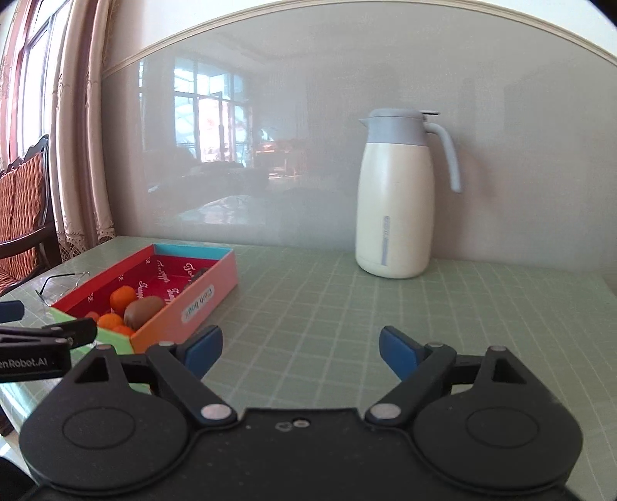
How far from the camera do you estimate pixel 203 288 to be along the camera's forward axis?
1.102ft

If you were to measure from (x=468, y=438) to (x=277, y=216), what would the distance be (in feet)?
1.915

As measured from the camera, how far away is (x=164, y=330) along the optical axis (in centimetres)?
26.8

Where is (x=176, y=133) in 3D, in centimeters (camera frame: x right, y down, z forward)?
(-30.9, -31.6, 60.6)

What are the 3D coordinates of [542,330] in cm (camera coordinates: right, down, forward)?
(31.3, 9.0, 27.0)

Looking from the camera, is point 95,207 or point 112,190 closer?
point 95,207

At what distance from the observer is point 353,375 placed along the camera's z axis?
0.834 ft

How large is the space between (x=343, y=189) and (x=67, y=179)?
759 millimetres

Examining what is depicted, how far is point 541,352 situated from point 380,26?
0.588m

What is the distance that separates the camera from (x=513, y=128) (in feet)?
1.275

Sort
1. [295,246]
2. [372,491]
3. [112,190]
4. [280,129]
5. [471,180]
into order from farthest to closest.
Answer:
[112,190] → [295,246] → [280,129] → [471,180] → [372,491]

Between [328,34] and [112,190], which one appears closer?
[328,34]

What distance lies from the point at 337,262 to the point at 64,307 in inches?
17.24

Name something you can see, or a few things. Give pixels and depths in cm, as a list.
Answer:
- thermos jug (397, 200): 39.2 cm

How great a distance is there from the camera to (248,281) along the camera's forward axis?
44.4 centimetres

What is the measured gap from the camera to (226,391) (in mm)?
235

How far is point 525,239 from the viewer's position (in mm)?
451

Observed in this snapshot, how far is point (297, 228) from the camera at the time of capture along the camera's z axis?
60.1 centimetres
